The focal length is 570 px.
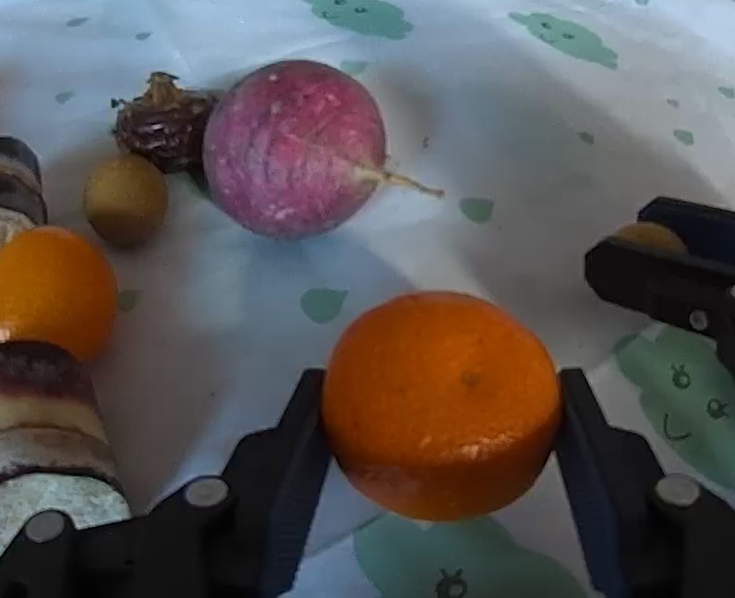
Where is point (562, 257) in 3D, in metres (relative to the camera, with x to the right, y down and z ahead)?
(0.062, -0.013, 0.172)

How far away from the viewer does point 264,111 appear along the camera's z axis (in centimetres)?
13.5

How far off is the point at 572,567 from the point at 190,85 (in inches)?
8.40

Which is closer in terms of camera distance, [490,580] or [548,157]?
[490,580]

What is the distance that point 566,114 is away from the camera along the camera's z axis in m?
0.224

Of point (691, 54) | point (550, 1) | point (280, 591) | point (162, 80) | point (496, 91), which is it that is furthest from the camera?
point (550, 1)

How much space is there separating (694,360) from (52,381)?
17.0 cm

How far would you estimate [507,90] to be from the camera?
229 millimetres

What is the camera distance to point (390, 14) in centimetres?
26.4

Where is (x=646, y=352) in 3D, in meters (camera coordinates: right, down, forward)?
(0.082, 0.017, 0.152)

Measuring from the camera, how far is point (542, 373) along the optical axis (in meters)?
0.102

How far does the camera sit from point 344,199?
145 millimetres

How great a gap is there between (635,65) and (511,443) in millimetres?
263

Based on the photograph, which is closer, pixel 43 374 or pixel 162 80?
pixel 43 374

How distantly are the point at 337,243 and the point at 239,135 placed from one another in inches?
1.82

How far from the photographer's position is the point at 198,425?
0.424 feet

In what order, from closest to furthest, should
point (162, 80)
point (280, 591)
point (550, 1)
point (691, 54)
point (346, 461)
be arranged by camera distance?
point (280, 591) < point (346, 461) < point (162, 80) < point (691, 54) < point (550, 1)

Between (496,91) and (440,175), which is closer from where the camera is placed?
(440,175)

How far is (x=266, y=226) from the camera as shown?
14.8 cm

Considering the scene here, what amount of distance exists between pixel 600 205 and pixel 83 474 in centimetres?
18.0

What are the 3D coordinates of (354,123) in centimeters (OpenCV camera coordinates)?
(-0.4, -4.5, 14.1)

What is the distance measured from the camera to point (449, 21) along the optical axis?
10.55 inches
